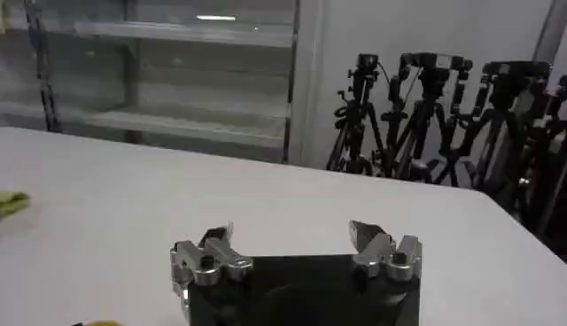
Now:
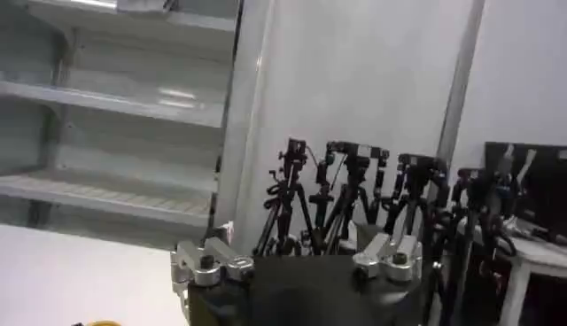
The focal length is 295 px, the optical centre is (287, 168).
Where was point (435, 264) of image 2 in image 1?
[522, 180]
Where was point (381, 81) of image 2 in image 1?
out of view
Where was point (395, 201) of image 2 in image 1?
[476, 118]
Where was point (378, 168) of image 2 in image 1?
[458, 82]
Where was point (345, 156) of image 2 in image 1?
[420, 69]
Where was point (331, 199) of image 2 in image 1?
[405, 116]
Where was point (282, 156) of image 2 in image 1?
[351, 74]
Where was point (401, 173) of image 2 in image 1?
[486, 86]
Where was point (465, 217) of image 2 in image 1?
[562, 133]
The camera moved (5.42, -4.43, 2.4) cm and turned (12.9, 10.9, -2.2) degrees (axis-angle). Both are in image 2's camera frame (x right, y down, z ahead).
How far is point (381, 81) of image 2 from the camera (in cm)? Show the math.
Same point in image 1: out of view, so can't triangulate
Estimated depth ≈ 156.1 cm
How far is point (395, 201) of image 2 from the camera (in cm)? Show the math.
Same point in image 1: (476, 118)
Lens distortion: small
Without the rotation = (476, 118) rotated by (-12.9, -10.9, 2.2) degrees = (404, 192)
Parallax in x = 404 - 395 = 9 px, too small to triangulate
Estimated depth ≈ 135.2 cm
